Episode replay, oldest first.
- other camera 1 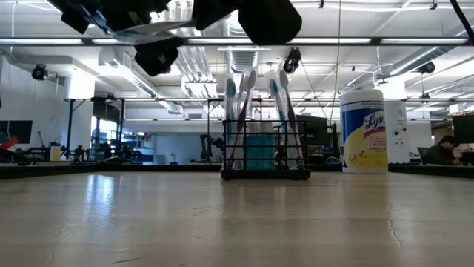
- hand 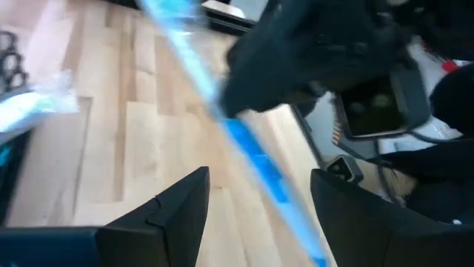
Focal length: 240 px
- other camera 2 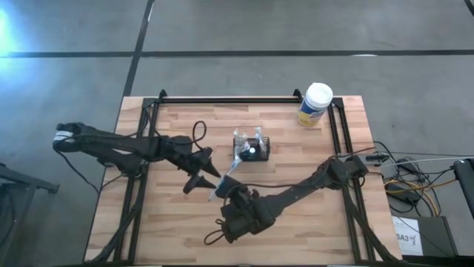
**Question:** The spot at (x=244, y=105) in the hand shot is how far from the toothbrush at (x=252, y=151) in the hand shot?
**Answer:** 25 mm

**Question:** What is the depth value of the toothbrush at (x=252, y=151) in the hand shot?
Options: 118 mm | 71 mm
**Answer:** 118 mm

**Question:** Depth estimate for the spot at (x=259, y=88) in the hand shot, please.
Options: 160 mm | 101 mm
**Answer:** 101 mm

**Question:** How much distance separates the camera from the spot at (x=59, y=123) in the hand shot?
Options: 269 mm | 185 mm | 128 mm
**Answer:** 269 mm

